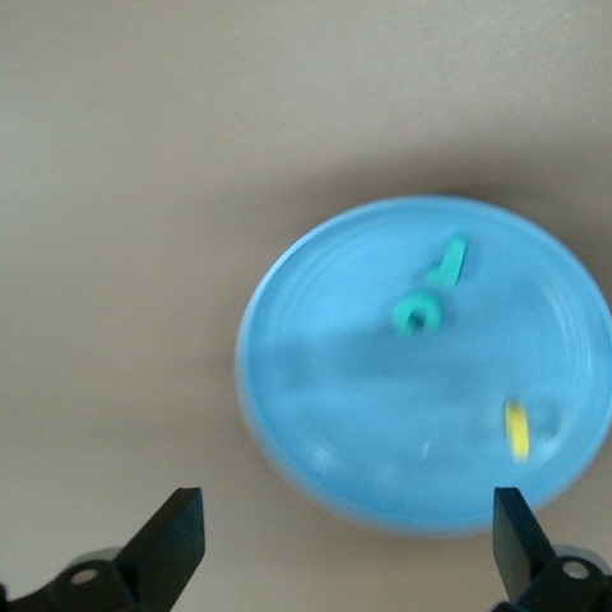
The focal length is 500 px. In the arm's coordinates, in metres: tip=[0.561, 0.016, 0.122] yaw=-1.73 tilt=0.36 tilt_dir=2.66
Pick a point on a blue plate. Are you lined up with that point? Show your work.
Blue plate: at (338, 409)
Where the gripper would land: (387, 336)
Gap right in the picture ~ -0.029 m
Gap up in the picture ~ -0.048 m
Picture right, in the arm's axes = (cos(yaw), sin(yaw)) = (cos(-1.73), sin(-1.73)) = (-0.159, -0.987)
Picture up, in the arm's axes = (-sin(yaw), cos(yaw)) = (0.987, -0.159)
Move = gap right * picture right + gap up * picture up = -0.029 * (-0.159, -0.987) + (-0.048) * (0.987, -0.159) = (-0.043, 0.036) m
New position = tip + move = (0.561, 0.016) + (-0.043, 0.036) = (0.518, 0.052) m
Length of the move = sqrt((-0.043)**2 + 0.036**2) = 0.056 m
Lined up (within 0.02 m)? 0.056 >= 0.02, so no
